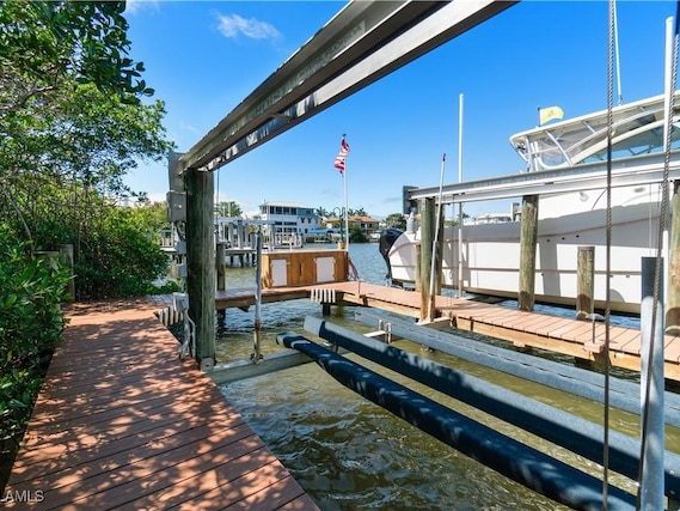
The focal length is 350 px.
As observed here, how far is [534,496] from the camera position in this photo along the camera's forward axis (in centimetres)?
356

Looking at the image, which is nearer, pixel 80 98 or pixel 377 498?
pixel 377 498

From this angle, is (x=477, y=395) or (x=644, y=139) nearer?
(x=477, y=395)

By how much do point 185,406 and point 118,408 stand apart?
61 cm

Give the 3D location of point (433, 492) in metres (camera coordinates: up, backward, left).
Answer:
(-2.43, -3.62, -0.96)

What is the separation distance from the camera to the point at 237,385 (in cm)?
623

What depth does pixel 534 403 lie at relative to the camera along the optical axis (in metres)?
2.97

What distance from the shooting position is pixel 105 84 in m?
2.95

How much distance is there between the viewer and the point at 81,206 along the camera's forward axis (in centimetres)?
921

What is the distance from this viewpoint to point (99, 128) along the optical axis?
9.48 metres

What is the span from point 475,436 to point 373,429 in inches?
95.1

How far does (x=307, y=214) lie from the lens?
219ft

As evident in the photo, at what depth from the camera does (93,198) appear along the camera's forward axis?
401 inches

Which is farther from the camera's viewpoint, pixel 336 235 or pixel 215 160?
pixel 336 235

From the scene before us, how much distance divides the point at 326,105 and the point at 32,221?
898 cm

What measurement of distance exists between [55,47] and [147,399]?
11.3ft

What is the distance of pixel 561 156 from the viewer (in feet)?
32.7

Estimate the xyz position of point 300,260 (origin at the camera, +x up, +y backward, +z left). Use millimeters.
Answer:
(-154, -11384, 1257)

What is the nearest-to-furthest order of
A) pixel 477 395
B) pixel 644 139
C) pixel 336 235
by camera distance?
1. pixel 477 395
2. pixel 644 139
3. pixel 336 235

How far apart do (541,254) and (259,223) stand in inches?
1075

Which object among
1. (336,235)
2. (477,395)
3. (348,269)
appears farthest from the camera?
(336,235)

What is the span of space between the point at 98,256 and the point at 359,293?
23.0 feet

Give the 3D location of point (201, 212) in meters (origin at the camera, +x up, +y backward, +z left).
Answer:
(0.53, -4.36, 1.70)
